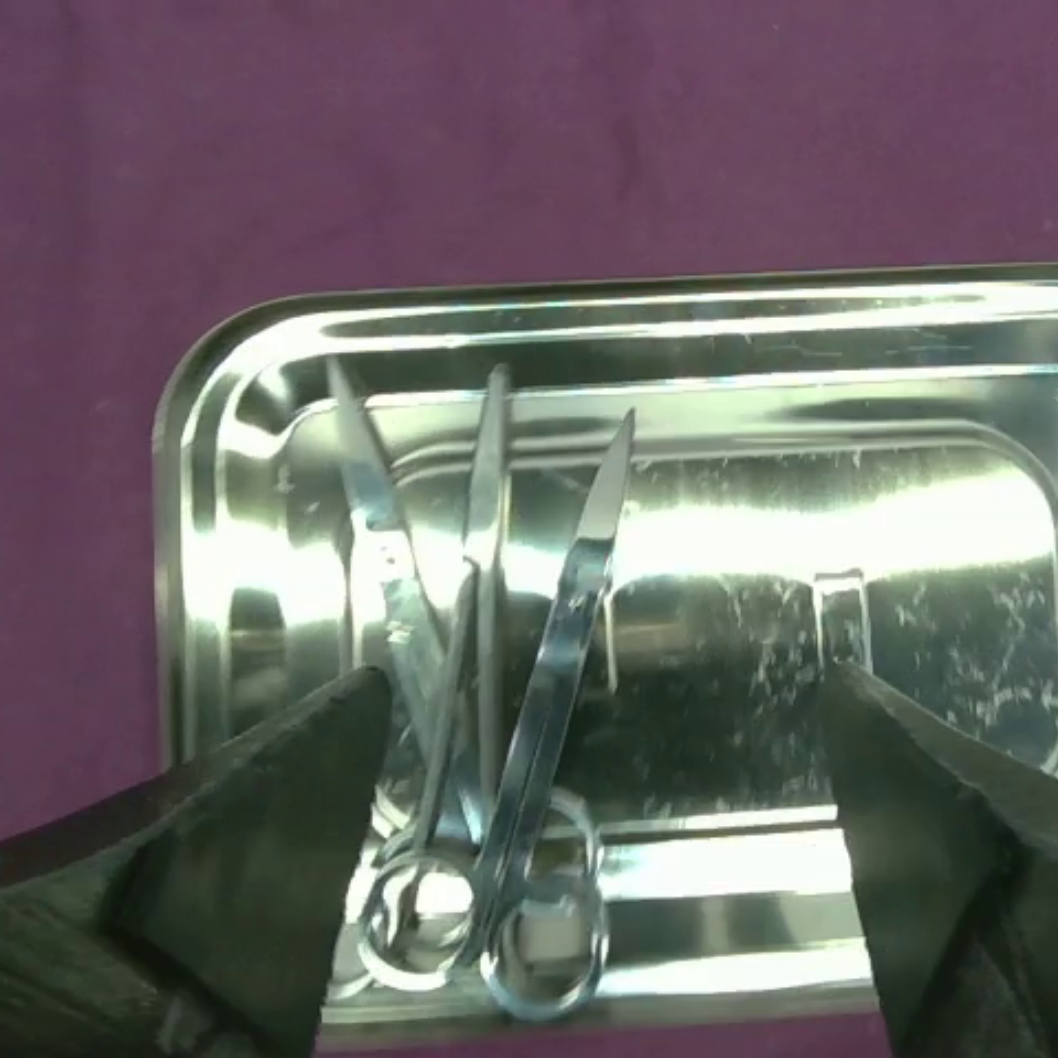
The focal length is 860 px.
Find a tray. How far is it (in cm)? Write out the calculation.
Location: (959, 483)
Edges: (695, 282), (727, 1017)
Apparent span = √((727 - 695)² + (1017 - 282)²) = 736 px
Physical span ≈ 16.9 cm
Distance = focal length · physical span / apparent span = 860 · 16.9 / 736 = 19.7 cm
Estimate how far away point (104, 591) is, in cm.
19.6
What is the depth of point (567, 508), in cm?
20.0
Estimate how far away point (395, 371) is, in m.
0.200
